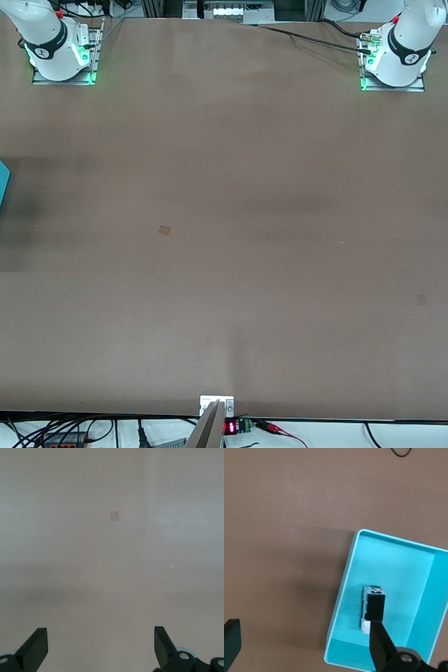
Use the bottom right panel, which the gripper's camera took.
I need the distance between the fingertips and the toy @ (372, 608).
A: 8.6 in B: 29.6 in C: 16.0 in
C
